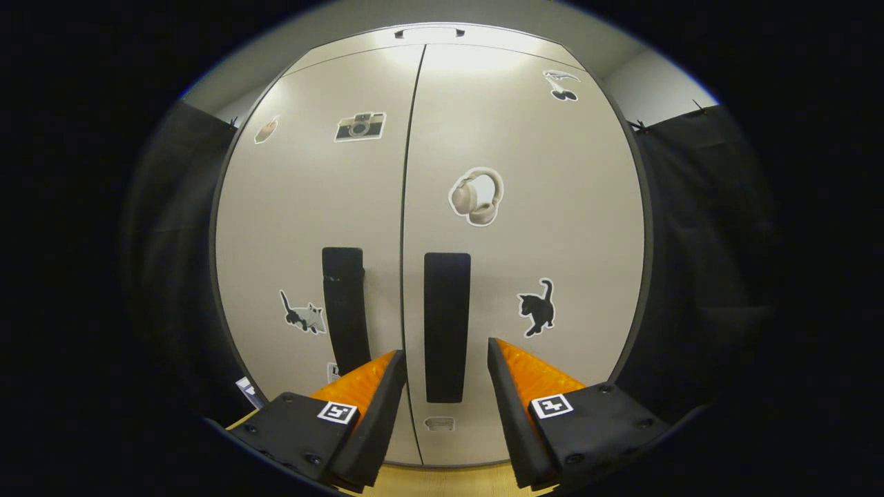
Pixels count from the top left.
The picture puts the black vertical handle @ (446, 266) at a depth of 15 centimetres.
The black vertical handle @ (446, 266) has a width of 3 centimetres.
